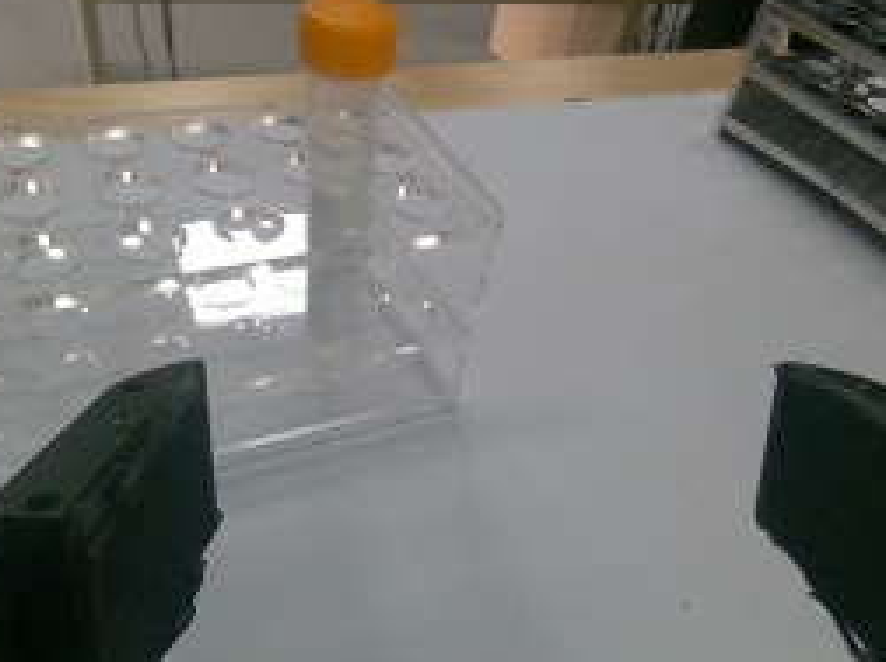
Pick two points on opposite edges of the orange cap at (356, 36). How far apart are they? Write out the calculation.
Real size ~ 2.0 cm
Edges: (299, 36), (393, 36)
Size in the image = 393 - 299 = 94 px
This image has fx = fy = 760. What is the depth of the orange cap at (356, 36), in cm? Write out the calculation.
Distance = focal length * real size / size in the image = 760 * 2.0 / 94 = 16.2 cm
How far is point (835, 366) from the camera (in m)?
0.295
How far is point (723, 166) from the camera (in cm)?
40.2
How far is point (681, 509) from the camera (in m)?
0.235
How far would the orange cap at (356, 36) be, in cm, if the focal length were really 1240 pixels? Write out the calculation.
Distance = focal length * real size / size in the image = 1240 * 2.0 / 94 = 26.4 cm
